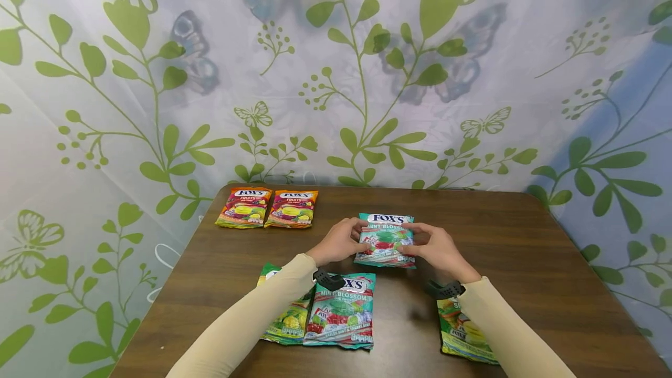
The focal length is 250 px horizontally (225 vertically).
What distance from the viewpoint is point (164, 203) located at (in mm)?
662

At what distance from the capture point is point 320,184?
876 millimetres

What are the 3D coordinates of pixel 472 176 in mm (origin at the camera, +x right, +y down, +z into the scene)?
(441, -45, 768)

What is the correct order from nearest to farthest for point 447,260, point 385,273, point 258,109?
point 447,260, point 385,273, point 258,109

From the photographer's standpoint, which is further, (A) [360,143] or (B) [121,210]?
(A) [360,143]

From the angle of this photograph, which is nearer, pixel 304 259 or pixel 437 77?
pixel 304 259

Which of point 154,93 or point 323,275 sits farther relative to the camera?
point 154,93

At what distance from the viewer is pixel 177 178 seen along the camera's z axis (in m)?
0.702

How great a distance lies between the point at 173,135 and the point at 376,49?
560 millimetres

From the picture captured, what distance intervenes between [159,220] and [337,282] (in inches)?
20.10

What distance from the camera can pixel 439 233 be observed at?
496 mm

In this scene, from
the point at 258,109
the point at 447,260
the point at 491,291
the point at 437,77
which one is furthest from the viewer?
the point at 258,109

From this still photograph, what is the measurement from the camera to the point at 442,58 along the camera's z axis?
496 millimetres

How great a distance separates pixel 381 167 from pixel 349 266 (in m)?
0.339

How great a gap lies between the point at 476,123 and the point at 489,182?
0.871 ft

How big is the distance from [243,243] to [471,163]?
69.7 centimetres

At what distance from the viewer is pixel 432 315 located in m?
0.511

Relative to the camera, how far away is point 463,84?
20.91 inches

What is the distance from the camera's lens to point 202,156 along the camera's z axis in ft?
2.459

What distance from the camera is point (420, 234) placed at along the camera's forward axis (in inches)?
22.95

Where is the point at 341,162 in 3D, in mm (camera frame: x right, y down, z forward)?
(30, -97, 775)

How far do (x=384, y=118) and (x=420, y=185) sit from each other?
0.947ft

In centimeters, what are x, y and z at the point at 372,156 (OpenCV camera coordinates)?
(12.0, -10.9, 72.4)
